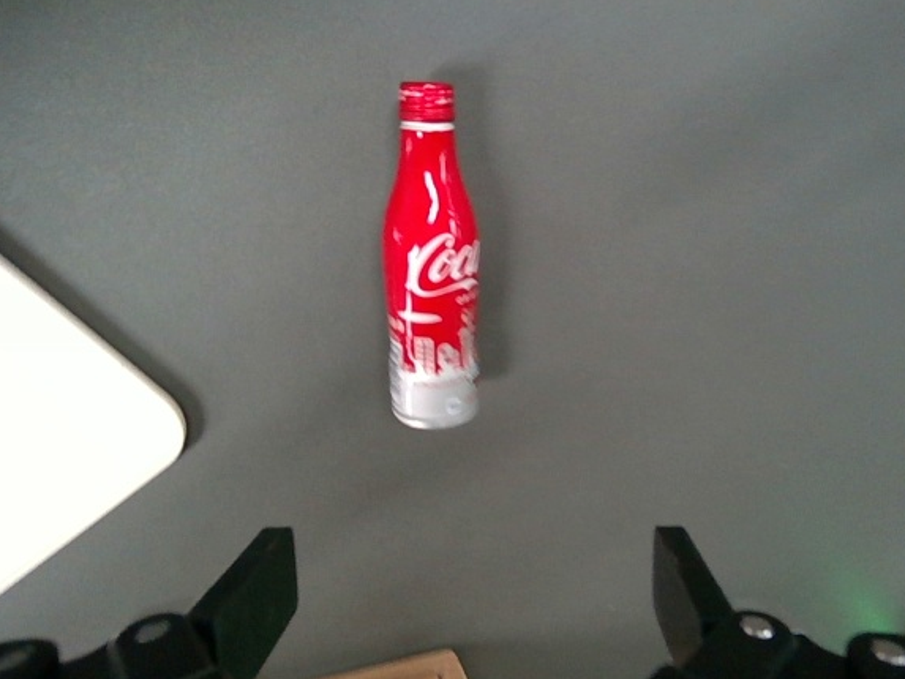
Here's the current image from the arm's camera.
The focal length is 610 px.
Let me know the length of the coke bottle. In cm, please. 18.5
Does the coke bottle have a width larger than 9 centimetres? no
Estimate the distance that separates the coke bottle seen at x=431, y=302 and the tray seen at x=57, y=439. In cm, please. 26.7
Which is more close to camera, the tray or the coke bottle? coke bottle
